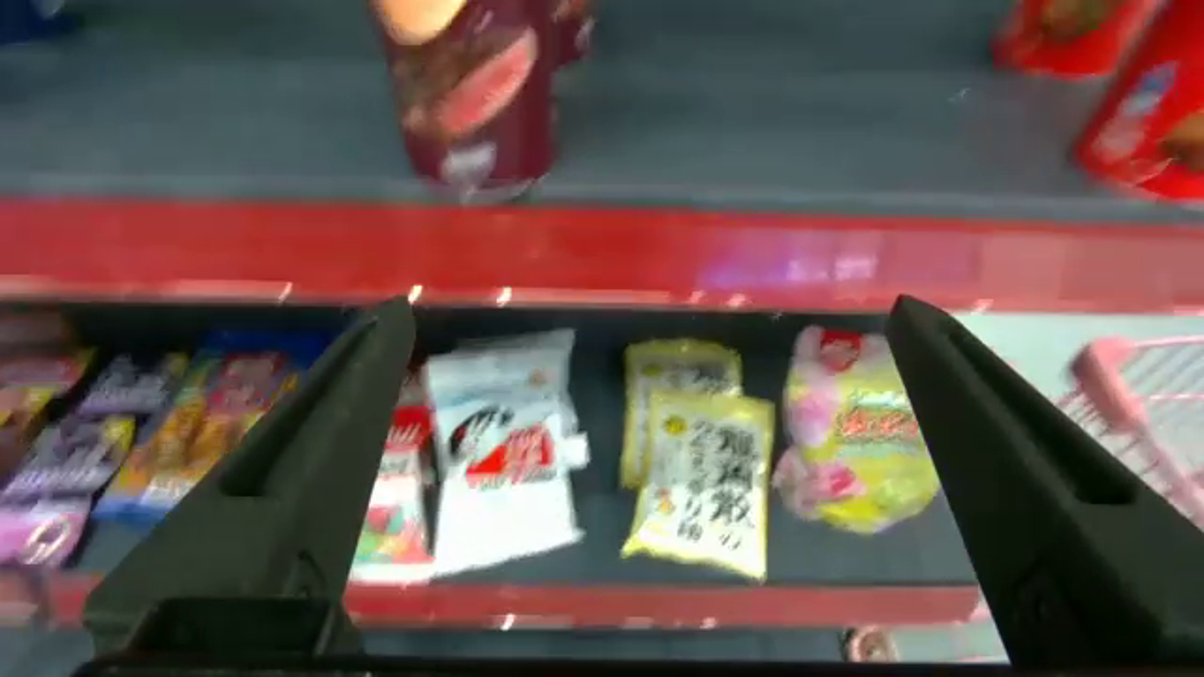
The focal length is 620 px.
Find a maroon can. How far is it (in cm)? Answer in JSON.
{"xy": [471, 59], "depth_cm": 21.4}
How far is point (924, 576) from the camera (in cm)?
58.6
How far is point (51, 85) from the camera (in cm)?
33.2
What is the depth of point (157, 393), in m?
0.68
